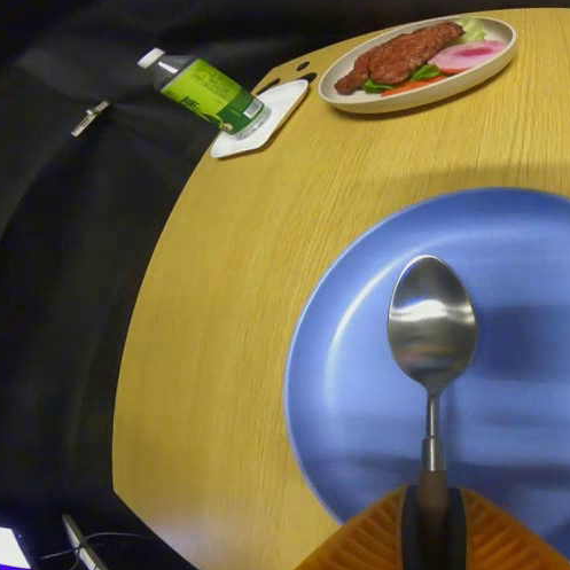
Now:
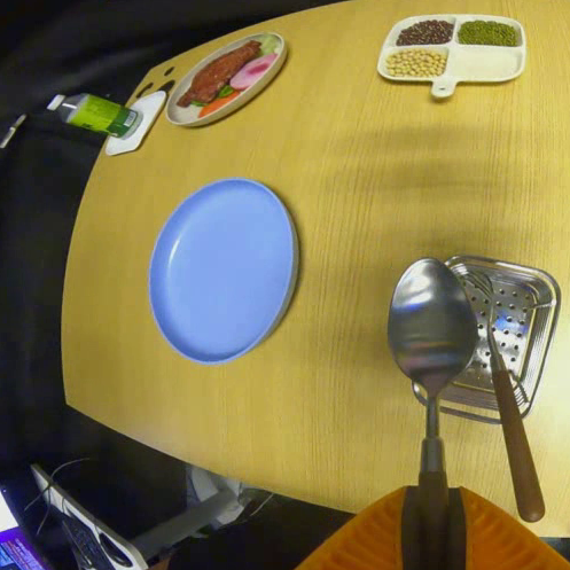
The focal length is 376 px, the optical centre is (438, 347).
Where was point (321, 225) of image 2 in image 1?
out of view
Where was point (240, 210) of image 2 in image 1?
[532, 252]
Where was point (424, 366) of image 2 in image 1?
moved
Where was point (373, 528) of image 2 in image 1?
on the gripper
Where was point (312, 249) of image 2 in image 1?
out of view
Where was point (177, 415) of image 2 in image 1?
out of view
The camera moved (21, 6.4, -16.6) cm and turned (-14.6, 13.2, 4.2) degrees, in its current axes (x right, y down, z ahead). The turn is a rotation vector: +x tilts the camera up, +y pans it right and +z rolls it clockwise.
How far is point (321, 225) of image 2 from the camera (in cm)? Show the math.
In image 1: out of view, so can't triangulate
Depth by eye ≈ 33.0 cm
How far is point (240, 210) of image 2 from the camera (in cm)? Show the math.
In image 1: (532, 252)
Lens distortion: too large to triangulate
Depth by eye ≈ 33.3 cm
